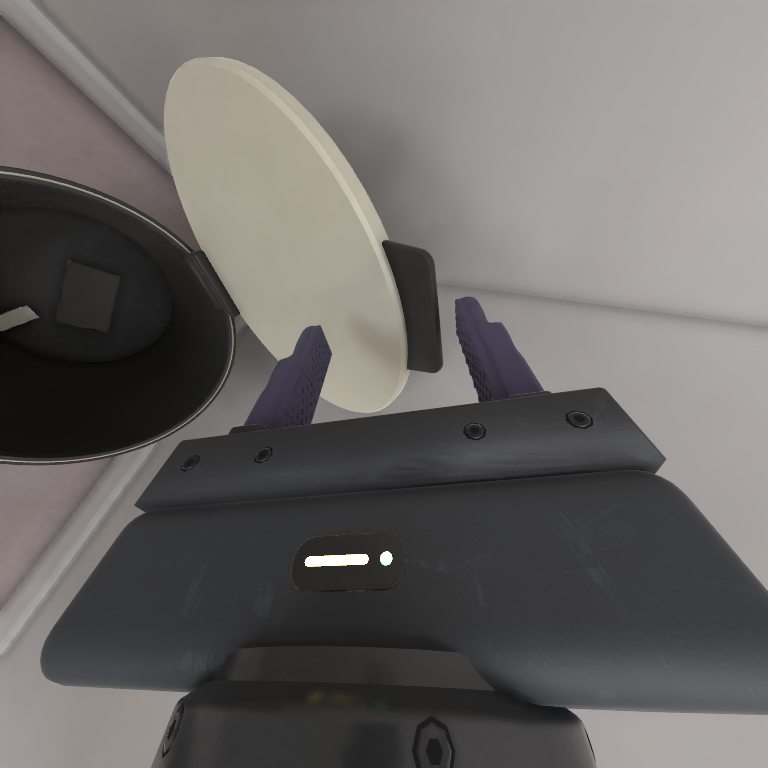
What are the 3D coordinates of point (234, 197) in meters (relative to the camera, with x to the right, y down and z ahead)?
(-0.097, -0.121, 0.178)

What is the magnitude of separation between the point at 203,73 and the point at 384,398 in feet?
0.656

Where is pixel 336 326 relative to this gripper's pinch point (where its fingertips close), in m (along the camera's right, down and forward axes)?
(-0.036, -0.010, 0.045)

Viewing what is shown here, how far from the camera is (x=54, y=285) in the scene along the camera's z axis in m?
0.421

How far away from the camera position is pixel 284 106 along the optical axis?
0.115 meters

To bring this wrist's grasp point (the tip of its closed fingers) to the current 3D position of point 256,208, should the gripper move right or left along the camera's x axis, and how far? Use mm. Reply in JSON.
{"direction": "left", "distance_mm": 82}

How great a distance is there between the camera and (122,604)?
4.7 cm

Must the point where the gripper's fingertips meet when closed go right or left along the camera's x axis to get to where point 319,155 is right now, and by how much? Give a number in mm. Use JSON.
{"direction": "left", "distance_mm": 30}

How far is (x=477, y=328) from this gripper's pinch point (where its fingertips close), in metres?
0.053

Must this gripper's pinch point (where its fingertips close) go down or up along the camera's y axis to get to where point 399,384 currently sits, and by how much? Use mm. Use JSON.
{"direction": "down", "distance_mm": 31}

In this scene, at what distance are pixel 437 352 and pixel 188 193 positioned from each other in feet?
0.773

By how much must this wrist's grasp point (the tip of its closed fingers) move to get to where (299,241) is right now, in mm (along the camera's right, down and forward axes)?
(-53, -54, 13)

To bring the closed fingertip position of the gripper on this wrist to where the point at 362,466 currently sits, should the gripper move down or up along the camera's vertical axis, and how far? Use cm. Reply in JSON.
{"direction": "down", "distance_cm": 4.8}

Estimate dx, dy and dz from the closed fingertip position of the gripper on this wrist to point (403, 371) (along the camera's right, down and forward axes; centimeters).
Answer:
(1.0, 2.2, 2.8)

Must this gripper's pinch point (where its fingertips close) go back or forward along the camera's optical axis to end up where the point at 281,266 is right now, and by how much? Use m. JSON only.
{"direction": "forward", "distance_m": 0.043}

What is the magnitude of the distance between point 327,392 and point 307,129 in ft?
0.686

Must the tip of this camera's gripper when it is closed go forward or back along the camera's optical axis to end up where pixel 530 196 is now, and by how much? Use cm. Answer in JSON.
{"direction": "forward", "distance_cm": 4.4}

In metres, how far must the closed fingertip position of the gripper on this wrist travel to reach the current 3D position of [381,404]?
0.088

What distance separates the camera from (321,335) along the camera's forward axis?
147 mm

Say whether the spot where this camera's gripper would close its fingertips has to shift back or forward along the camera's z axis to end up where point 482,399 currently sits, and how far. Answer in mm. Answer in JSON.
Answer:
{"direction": "back", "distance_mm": 48}
